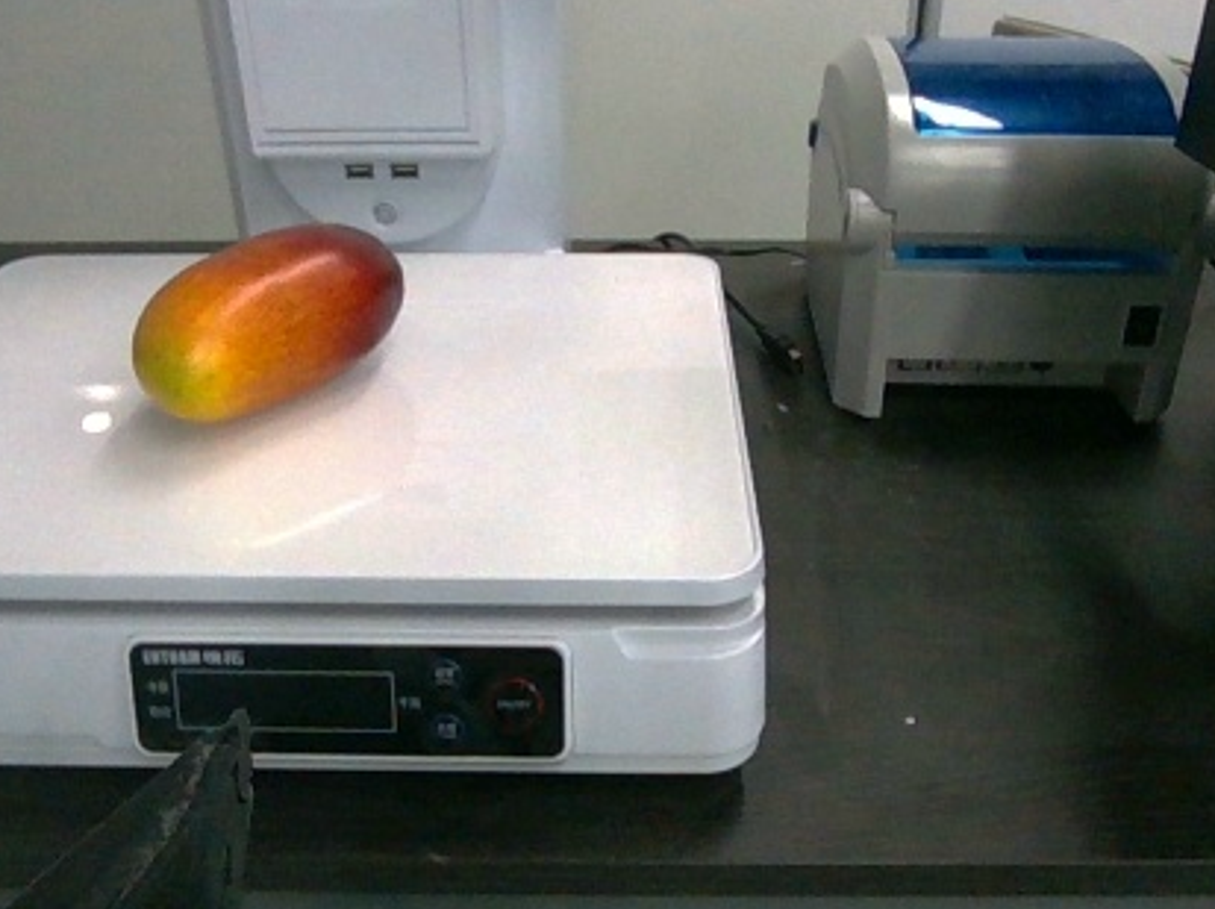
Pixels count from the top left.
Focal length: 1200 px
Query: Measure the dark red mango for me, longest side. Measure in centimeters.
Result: 10.7
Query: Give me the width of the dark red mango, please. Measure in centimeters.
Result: 5.8
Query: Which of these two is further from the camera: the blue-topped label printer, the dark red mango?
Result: blue-topped label printer
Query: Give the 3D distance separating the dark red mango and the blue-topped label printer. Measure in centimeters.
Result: 35.8
